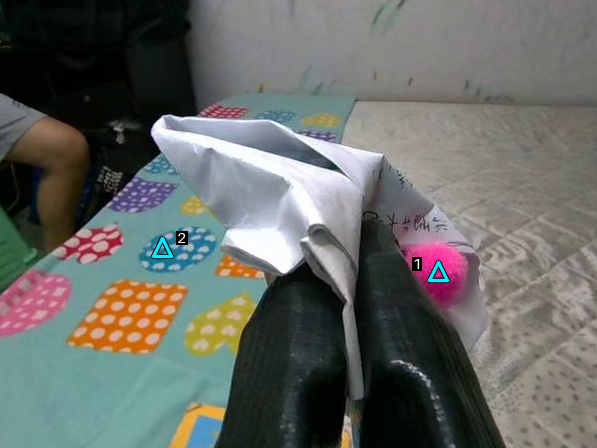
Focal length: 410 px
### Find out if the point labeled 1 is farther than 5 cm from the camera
Yes.

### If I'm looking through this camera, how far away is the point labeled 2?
~72.1 cm.

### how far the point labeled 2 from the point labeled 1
~67.9 cm.

